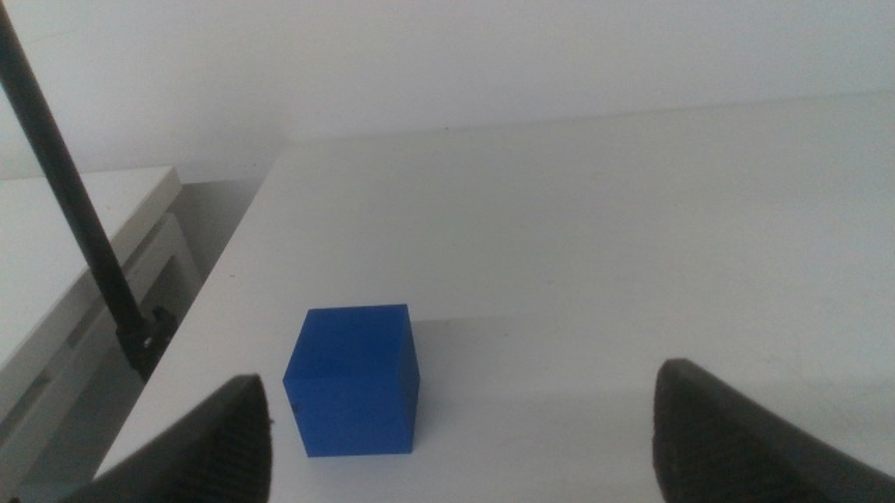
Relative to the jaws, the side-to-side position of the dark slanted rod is 24 cm left.
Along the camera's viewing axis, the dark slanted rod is 40 cm out.
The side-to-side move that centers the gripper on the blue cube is 4 cm left.
